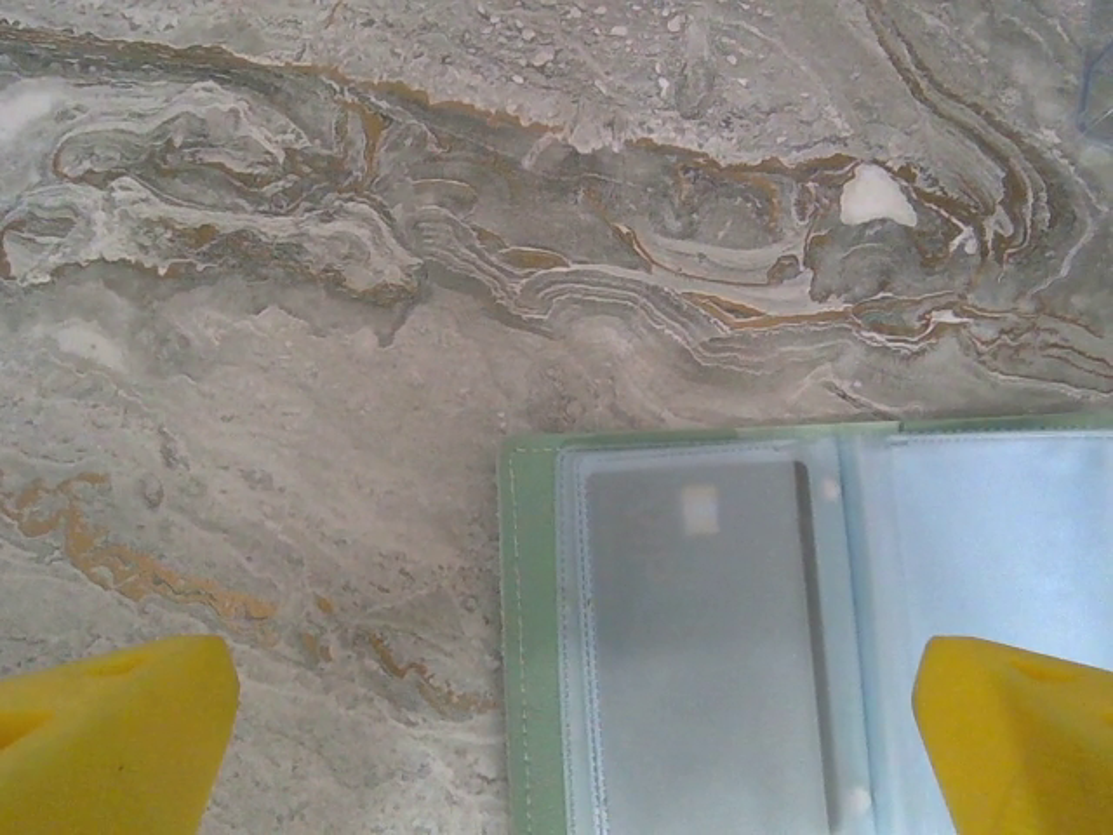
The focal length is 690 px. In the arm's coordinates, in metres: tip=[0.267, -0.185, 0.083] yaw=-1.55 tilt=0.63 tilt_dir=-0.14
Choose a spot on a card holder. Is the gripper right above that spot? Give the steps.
Card holder: at (531, 661)
Spot straight below the gripper: (539, 618)
Error right in the image ~ -0.001 m
Error up in the image ~ -0.010 m
Image right, in the arm's axes = (cos(yaw), sin(yaw)) = (cos(-1.55), sin(-1.55)) = (0.021, -1.000)
Image up, in the arm's axes = (-sin(yaw), cos(yaw)) = (1.000, 0.021)
Move = error right * image right + error up * image up = -0.001 * (0.021, -1.000) + (-0.010) * (1.000, 0.021) = (-0.010, 0.001) m
Goal = tip + move = (0.267, -0.185) + (-0.010, 0.001) = (0.257, -0.184) m
Length of the move = sqrt((-0.010)**2 + 0.001**2) = 0.010 m
Lined up (within 0.02 m)? 0.010 < 0.02, so yes
